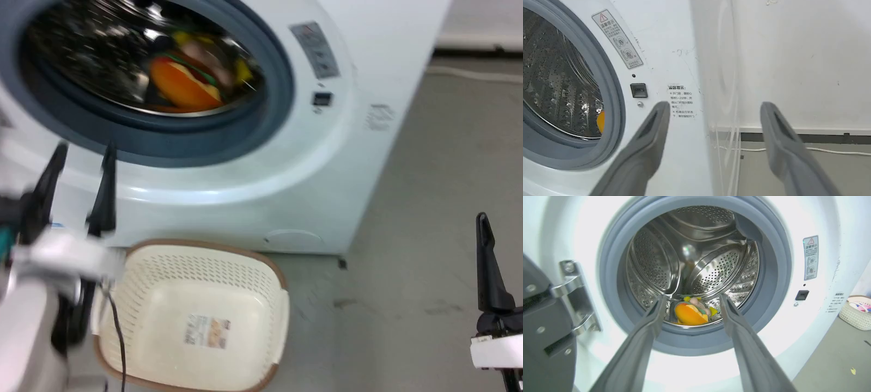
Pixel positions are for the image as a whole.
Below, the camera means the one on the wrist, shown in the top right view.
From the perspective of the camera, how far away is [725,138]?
17.94 inches

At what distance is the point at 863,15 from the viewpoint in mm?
635

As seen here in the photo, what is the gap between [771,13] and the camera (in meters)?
0.69

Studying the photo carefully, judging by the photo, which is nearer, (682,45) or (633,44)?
(682,45)

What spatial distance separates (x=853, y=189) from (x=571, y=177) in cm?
76.4

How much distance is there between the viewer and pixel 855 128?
2.592 ft

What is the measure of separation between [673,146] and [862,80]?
70.8 centimetres

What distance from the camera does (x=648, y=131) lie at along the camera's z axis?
3.66 inches

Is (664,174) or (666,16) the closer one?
(666,16)

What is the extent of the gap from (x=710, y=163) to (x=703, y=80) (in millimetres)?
128

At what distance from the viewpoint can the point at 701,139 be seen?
1.017ft

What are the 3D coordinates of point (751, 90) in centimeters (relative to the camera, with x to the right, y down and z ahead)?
(19.9, -3.0, 82.8)

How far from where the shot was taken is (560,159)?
44.3cm

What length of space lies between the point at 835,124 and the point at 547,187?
89.0 cm

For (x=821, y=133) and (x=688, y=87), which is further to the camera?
(x=821, y=133)

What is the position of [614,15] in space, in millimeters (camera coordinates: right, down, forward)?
(-102, -103, 283)

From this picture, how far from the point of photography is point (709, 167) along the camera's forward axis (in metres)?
0.33
